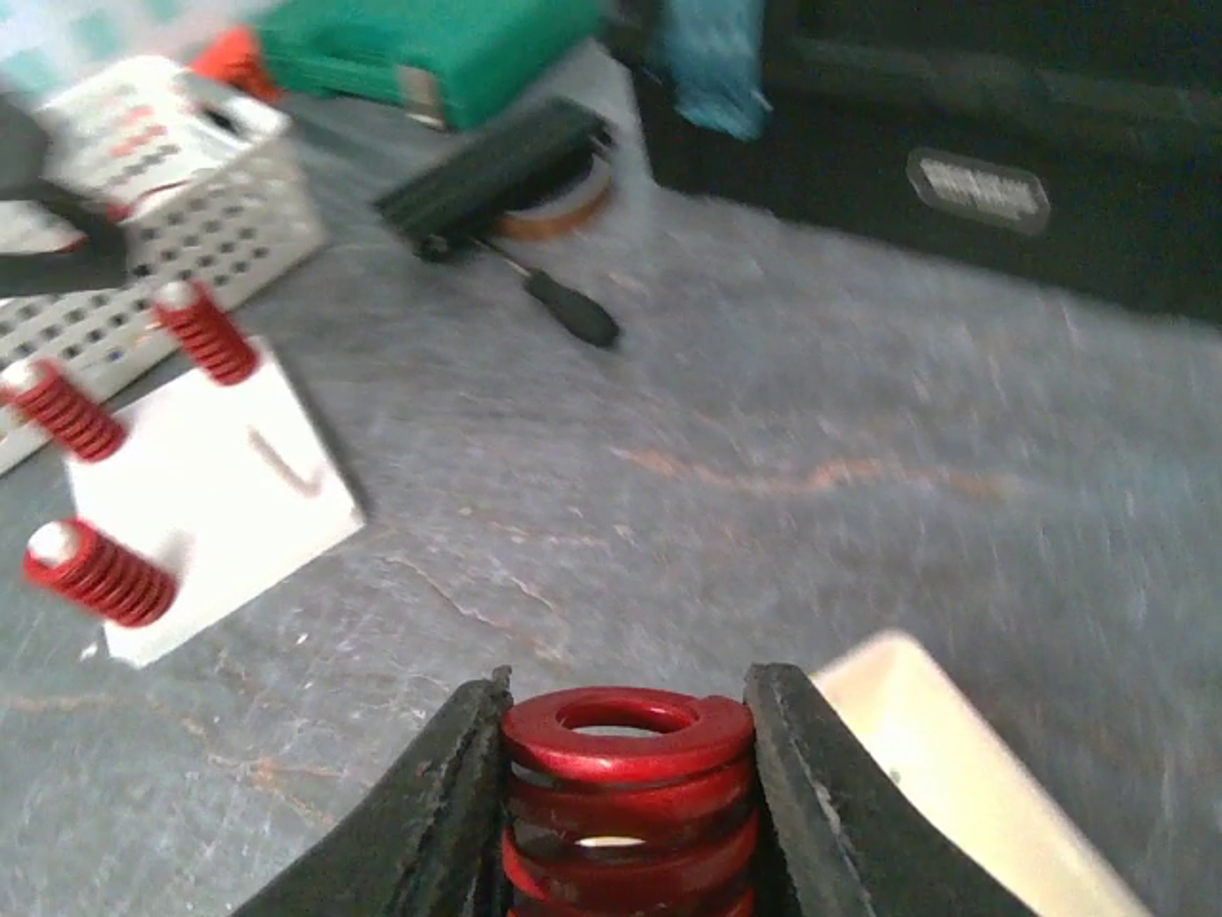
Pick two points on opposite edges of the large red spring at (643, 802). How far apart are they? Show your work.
Physical span ≈ 2.7 cm
Opposite edges: (508, 802), (753, 802)
Apparent span = 753 − 508 = 245 px
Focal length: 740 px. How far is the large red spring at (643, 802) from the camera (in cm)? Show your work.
Depth = focal length × physical span / apparent span = 740 × 2.7 / 245 = 8.2 cm
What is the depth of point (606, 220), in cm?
45.6
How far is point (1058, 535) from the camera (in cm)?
29.3
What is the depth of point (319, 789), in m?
0.285
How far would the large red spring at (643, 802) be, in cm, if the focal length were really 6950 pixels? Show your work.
Depth = focal length × physical span / apparent span = 6950 × 2.7 / 245 = 76.6 cm
